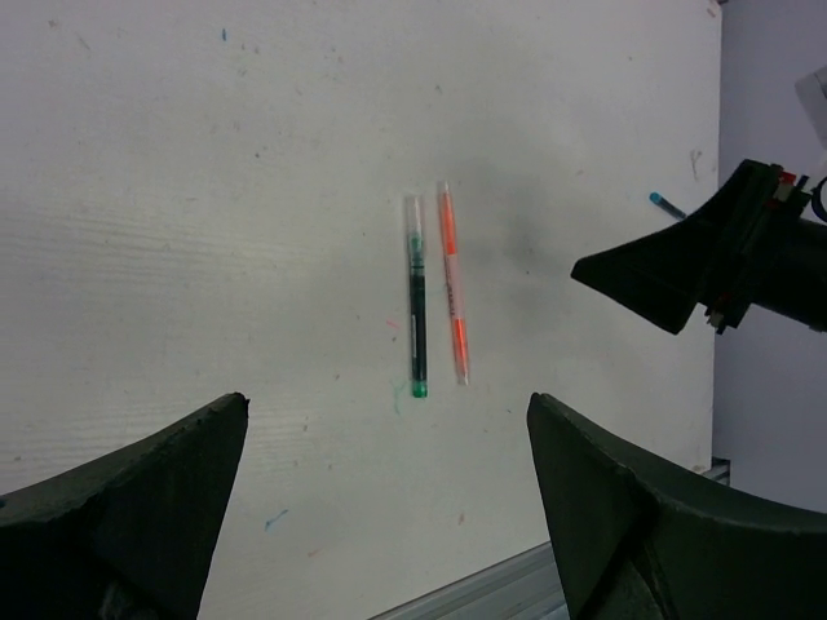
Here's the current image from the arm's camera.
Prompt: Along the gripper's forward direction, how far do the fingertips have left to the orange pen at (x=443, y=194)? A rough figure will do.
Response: 9 in.

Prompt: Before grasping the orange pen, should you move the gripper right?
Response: Yep.

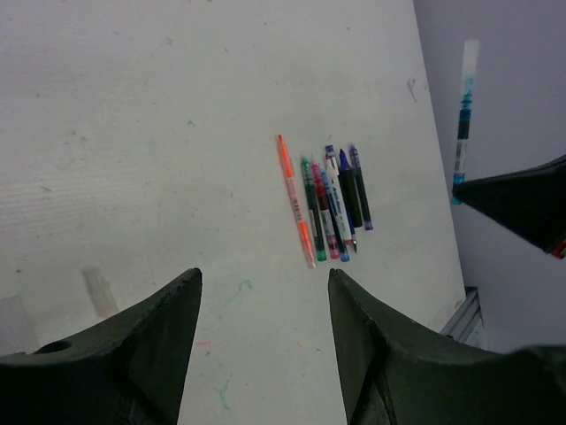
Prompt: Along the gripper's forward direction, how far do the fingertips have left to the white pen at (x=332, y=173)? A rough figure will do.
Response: 9 in.

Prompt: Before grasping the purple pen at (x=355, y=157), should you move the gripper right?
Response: Yep.

